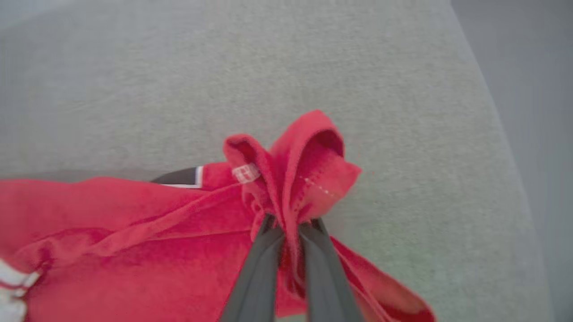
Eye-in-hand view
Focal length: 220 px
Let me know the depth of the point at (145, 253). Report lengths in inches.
6 in

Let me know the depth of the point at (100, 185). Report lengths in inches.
6 in

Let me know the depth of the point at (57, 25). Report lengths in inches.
10 in

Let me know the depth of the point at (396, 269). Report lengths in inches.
6 in

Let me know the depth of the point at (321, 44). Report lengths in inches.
8 in

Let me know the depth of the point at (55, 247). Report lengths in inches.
6 in

